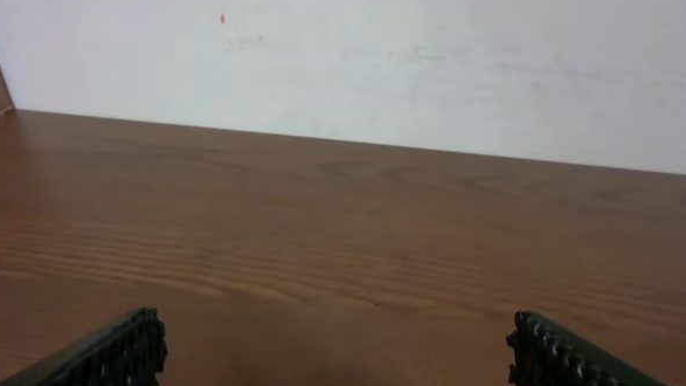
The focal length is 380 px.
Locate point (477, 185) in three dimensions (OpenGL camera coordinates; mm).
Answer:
(185, 10, -523)

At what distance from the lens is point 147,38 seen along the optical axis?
52.8 centimetres

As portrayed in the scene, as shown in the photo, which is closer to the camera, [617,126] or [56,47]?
[56,47]

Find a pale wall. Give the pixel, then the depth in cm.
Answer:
(437, 56), 53.9 cm

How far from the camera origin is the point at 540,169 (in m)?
0.592

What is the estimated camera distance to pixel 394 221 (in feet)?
1.404

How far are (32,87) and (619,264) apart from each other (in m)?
0.810

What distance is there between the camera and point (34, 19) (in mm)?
518

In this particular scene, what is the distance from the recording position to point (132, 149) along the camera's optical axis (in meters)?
0.512

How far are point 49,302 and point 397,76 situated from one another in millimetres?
475

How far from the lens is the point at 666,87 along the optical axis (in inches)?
22.23

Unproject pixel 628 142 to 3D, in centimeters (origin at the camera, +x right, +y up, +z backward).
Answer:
(46.4, 8.3, -60.8)

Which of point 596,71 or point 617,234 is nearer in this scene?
point 617,234

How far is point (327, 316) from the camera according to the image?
30.3 cm

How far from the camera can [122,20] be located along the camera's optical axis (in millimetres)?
517

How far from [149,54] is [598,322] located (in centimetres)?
62.3

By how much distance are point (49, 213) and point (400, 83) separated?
1.492ft

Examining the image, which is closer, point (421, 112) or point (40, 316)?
point (40, 316)
